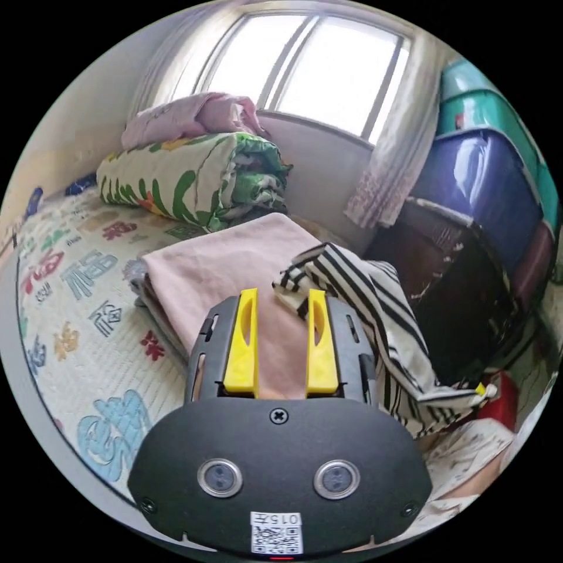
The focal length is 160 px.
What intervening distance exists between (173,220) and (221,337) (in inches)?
35.28

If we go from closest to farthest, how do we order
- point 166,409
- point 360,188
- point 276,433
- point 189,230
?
point 276,433, point 166,409, point 189,230, point 360,188

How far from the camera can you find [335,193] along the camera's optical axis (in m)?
1.07

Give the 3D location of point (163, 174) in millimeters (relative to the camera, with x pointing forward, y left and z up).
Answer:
(553, 586, 538)

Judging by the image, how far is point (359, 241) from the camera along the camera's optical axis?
1181mm

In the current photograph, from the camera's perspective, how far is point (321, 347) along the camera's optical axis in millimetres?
76

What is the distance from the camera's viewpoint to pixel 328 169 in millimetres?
996

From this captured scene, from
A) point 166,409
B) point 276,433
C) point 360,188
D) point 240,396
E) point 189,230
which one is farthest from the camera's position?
point 360,188

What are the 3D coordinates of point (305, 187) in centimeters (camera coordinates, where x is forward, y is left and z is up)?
(111.5, -15.2, 74.7)

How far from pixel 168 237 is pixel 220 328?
2.213 feet

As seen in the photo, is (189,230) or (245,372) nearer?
(245,372)

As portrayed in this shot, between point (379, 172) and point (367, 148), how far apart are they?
9.94 inches

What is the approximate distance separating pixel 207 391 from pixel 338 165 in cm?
134.3

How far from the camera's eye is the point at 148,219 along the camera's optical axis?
0.64 metres

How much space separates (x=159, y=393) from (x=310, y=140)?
4.891 ft

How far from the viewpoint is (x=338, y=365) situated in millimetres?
68

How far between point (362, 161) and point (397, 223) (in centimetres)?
51.8

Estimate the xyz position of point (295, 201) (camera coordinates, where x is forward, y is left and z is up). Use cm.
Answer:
(119.7, -7.9, 66.5)

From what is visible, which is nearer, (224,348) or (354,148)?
(224,348)

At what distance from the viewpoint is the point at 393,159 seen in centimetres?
70.1

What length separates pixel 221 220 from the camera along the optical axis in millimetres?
606

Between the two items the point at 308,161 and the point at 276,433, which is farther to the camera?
the point at 308,161

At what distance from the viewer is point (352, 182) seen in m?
0.99
